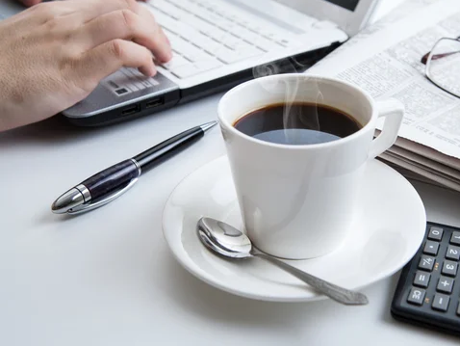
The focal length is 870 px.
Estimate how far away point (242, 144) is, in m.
0.449
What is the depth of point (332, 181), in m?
0.455
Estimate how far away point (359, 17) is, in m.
0.714
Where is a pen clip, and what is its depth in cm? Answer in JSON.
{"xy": [101, 200], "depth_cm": 52.5}
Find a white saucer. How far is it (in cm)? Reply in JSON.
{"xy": [342, 266], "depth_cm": 46.5}
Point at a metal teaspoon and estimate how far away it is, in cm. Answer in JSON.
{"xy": [244, 250], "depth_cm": 47.3}
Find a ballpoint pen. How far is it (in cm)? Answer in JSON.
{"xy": [123, 173], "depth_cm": 53.6}
